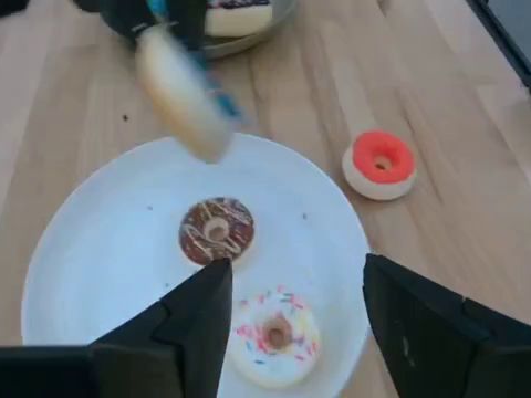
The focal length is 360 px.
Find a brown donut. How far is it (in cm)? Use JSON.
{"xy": [218, 220], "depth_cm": 22.0}
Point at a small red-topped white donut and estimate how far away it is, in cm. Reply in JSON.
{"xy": [377, 159], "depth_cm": 24.8}
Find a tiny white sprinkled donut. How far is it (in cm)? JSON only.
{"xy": [274, 336], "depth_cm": 18.6}
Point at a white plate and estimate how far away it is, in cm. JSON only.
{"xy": [110, 263], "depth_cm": 22.3}
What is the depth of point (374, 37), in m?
0.337
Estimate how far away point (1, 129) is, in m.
0.287
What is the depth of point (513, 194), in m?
0.247
